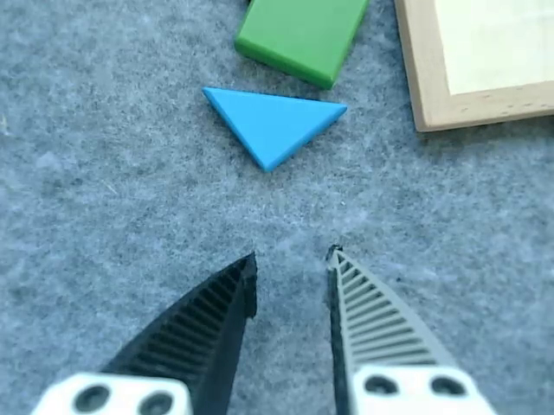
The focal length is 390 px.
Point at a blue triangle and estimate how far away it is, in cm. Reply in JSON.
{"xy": [273, 125], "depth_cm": 12.2}
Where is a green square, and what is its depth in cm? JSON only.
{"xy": [303, 29], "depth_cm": 12.2}
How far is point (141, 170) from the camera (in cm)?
12.8
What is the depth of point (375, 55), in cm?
13.1
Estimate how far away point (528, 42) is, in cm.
12.4
